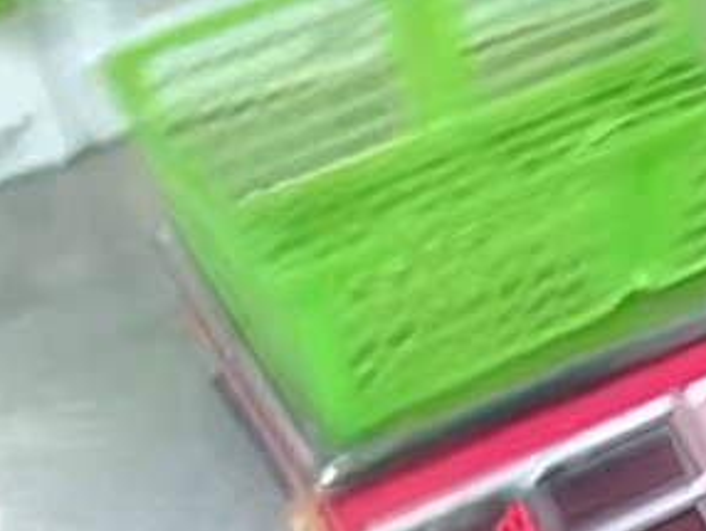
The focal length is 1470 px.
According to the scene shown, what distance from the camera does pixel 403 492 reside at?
0.62 meters

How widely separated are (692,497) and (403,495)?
0.13 metres

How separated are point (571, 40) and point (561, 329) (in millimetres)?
203

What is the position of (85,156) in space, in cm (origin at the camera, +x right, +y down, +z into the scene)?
(-18.0, -7.3, 101.8)

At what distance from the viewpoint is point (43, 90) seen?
0.98 metres

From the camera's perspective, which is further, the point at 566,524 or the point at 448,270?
the point at 448,270

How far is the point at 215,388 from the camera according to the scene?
0.78 m

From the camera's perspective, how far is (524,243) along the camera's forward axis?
2.304 feet

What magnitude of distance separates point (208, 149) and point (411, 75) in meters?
0.11

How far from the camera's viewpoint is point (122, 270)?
0.91 m

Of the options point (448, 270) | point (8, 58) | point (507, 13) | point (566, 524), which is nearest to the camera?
point (566, 524)

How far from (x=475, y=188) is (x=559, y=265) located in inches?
2.71

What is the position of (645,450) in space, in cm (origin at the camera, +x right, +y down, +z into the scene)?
(13.0, 8.2, 64.3)

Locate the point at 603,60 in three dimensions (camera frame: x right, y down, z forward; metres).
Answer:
(0.135, -0.110, 0.792)

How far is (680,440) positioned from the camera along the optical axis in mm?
645

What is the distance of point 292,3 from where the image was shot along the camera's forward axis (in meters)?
0.72

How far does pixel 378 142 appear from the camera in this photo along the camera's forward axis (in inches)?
30.15

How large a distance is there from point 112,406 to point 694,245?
34.5 centimetres

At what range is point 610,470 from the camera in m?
0.64

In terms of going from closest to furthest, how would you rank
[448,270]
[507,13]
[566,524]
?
1. [566,524]
2. [448,270]
3. [507,13]

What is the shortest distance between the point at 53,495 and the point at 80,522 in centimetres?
2.7

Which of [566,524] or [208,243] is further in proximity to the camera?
[208,243]
